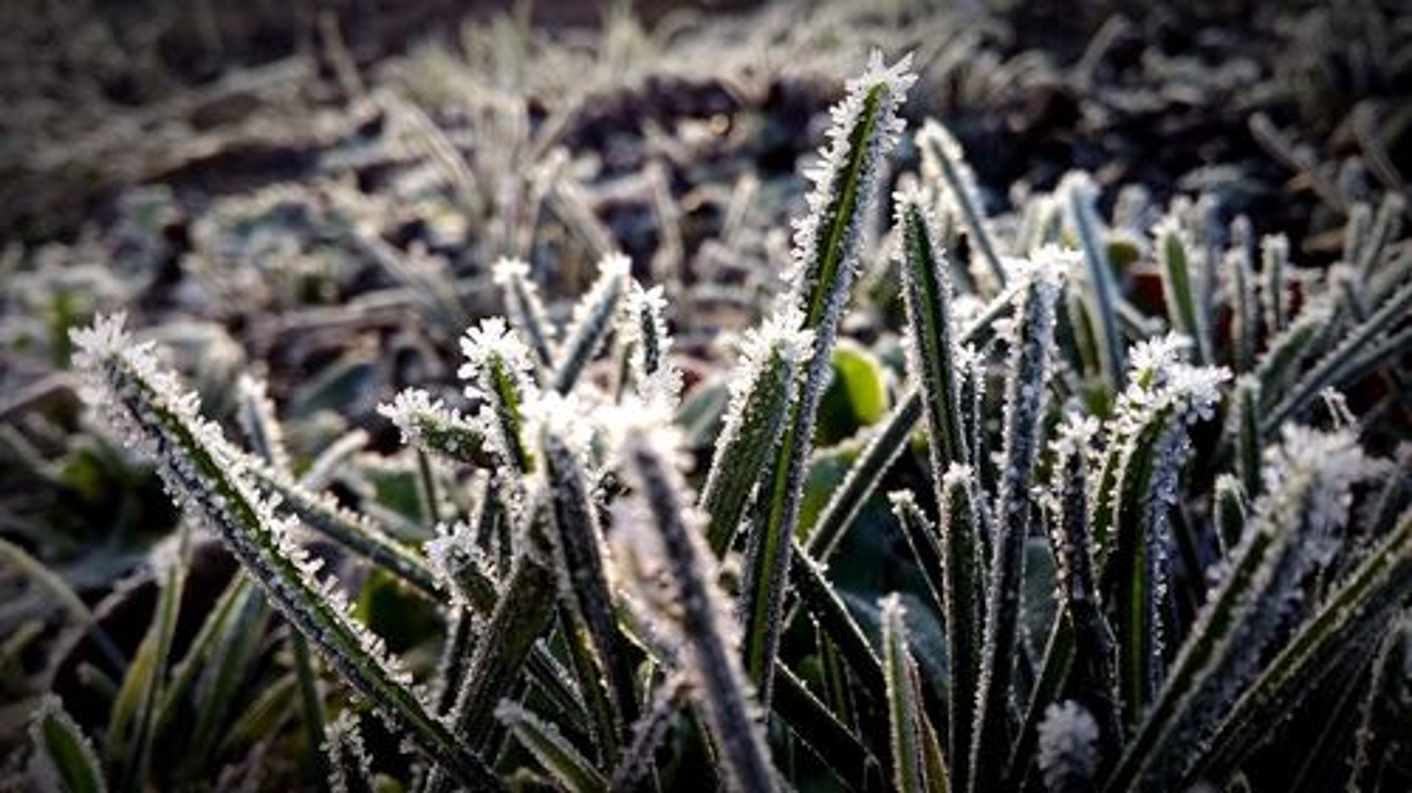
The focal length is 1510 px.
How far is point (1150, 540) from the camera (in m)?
0.137
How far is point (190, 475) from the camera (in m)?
0.131
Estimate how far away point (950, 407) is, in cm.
14.9
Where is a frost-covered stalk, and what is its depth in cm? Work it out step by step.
Location: (823, 314)
Edges: (761, 698), (879, 55)
Size in pixels = √((879 − 761)² + (698 − 55)²) = 654 px
Real size ≈ 6.0 cm
Distance from the camera = focal length × real size / size in pixels = 1510 × 6.0 / 654 = 13.9 cm
